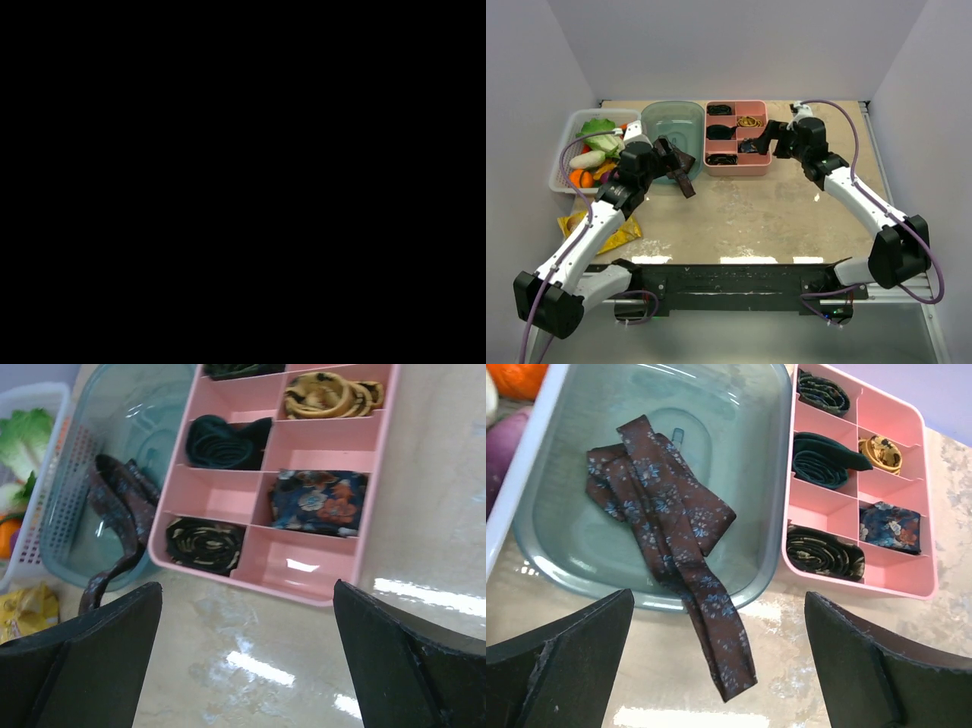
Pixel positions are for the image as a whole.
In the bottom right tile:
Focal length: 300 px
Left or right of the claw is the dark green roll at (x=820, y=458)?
right
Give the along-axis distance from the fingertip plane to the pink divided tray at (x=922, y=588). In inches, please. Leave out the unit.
5.6
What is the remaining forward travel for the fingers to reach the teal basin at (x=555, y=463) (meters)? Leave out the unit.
0.210
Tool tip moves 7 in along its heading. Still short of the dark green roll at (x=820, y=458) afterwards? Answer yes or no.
yes
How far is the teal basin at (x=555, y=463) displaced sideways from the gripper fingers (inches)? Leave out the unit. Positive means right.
-7.5
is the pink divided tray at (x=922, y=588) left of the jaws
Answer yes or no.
no
